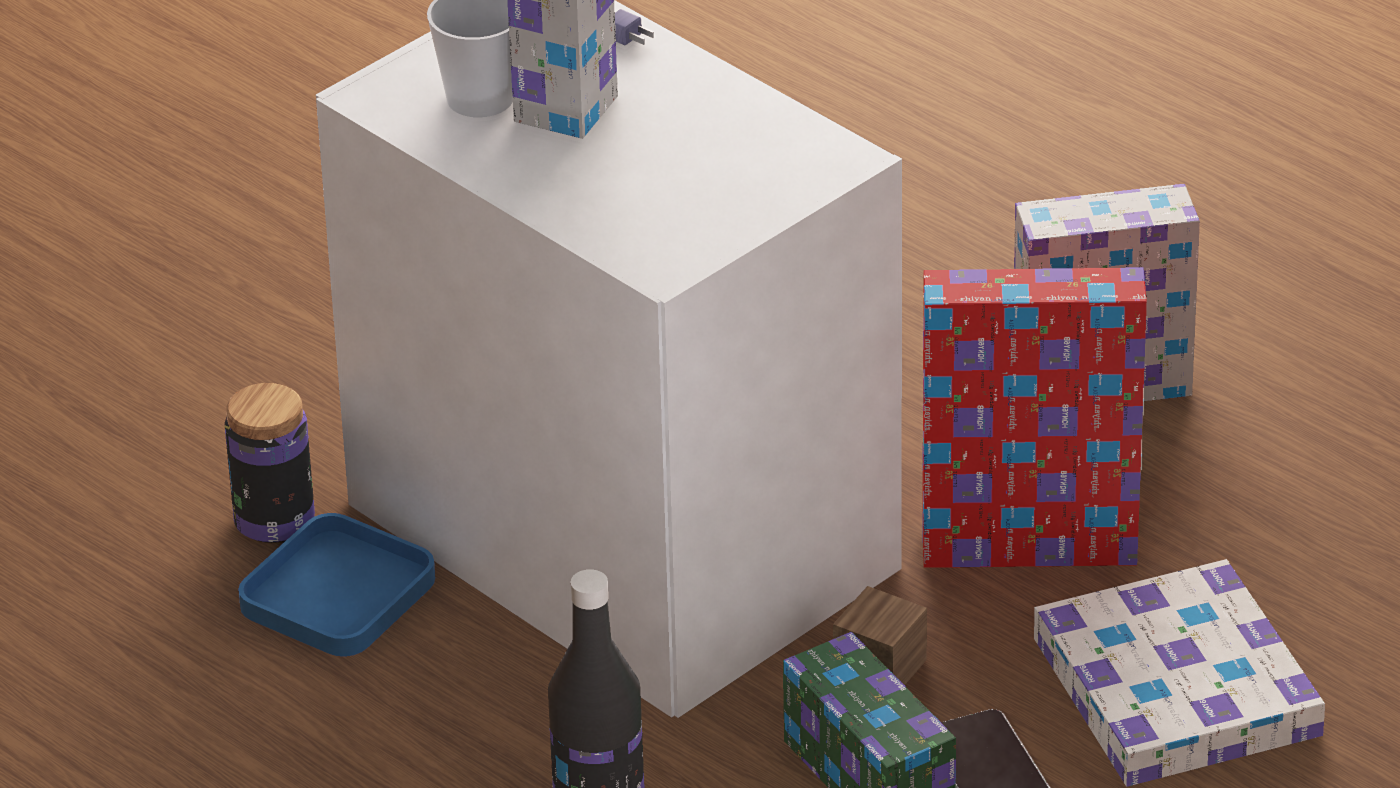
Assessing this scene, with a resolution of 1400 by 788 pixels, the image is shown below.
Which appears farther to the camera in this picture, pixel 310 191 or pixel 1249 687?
pixel 310 191

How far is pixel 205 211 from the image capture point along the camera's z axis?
5.250 meters

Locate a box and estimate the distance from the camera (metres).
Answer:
(1032, 416), 4.690 metres

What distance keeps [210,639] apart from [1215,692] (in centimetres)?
88.6

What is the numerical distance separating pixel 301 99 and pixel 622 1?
1.186 ft

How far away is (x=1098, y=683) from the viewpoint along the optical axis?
4611mm

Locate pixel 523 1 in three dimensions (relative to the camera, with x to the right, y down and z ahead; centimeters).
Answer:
(-14.8, -32.9, 449.3)

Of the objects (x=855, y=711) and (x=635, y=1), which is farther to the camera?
(x=635, y=1)

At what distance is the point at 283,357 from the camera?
5062 millimetres

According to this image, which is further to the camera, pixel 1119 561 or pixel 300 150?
pixel 300 150

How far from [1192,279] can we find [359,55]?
100.0 centimetres

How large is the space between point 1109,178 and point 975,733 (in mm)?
839

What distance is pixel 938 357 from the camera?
465.1 cm

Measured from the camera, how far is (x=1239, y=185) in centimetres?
524.6

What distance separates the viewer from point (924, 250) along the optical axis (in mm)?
5173

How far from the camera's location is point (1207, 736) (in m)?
4.559

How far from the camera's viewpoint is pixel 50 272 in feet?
16.983

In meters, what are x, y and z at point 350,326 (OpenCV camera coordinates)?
(-0.309, -0.060, 4.741)
